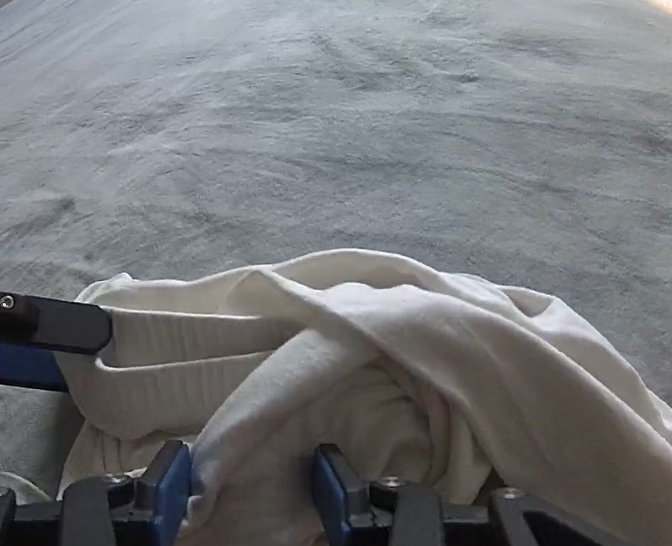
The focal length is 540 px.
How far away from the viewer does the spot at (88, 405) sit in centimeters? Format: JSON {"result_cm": 15.9}
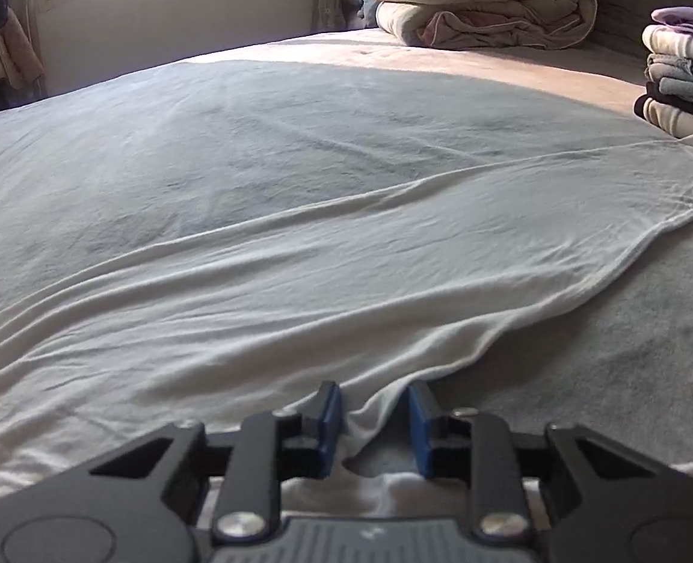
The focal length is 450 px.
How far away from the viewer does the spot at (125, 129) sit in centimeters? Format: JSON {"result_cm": 55.9}
